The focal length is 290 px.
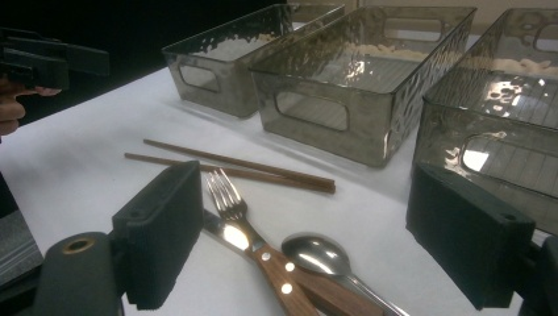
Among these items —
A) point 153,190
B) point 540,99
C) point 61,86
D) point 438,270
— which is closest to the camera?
point 153,190

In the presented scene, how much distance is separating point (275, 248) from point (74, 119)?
414 mm

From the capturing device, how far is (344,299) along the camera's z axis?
0.541 feet

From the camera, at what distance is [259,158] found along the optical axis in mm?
300

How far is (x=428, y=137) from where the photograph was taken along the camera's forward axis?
20.9 cm

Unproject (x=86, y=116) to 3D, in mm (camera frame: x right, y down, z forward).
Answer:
(-300, -67, 445)

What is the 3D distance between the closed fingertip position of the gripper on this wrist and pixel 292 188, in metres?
0.148

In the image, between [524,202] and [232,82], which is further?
[232,82]

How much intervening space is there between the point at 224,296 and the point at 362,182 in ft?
0.478

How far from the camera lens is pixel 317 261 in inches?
7.83

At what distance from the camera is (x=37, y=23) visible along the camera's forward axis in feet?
2.150

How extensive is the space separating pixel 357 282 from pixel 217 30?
1.409 ft

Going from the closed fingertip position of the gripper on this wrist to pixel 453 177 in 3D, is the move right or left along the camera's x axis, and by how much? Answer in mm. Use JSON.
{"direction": "right", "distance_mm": 40}

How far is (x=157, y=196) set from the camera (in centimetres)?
7.6

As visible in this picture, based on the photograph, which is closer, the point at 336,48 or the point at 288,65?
the point at 288,65

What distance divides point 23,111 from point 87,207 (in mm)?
118

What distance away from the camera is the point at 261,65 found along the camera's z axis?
1.015 ft

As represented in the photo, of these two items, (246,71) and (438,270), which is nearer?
(438,270)

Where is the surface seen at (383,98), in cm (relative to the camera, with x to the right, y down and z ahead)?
(8.0, -4.6, 21.5)

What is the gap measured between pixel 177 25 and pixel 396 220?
76.0 cm

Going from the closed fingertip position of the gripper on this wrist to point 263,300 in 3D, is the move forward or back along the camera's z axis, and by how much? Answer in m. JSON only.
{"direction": "forward", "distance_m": 0.071}

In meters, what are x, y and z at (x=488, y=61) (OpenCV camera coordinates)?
(0.248, -0.115, 0.333)

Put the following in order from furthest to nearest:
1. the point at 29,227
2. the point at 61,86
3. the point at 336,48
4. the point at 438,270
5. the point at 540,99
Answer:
the point at 336,48, the point at 540,99, the point at 29,227, the point at 61,86, the point at 438,270

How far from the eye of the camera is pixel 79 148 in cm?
37.0

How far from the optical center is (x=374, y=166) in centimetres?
26.0

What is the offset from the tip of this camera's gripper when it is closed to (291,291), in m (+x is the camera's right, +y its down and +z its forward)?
(-0.001, 0.068, 0.051)

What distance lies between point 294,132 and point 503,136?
17.9 cm
